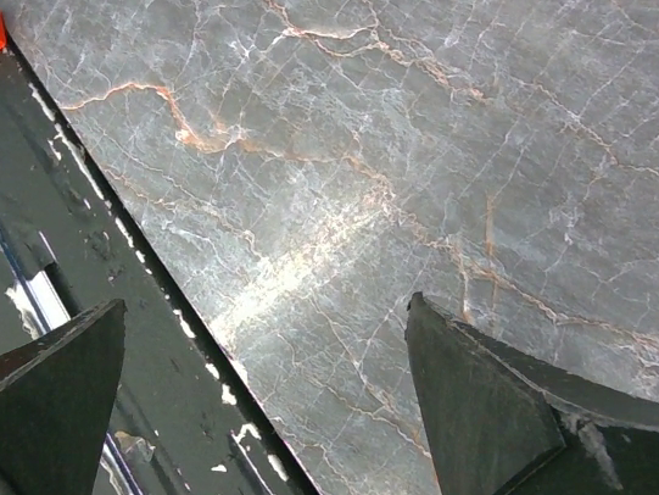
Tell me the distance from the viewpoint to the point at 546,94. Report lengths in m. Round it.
The camera is 0.20 meters from the point at 546,94.
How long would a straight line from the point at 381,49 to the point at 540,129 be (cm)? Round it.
Around 7 centimeters, point to point.
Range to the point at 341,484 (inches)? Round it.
8 inches.
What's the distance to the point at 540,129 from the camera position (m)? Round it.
Close to 0.20 meters.
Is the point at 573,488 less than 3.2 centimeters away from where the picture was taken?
nope
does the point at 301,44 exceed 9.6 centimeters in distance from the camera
yep
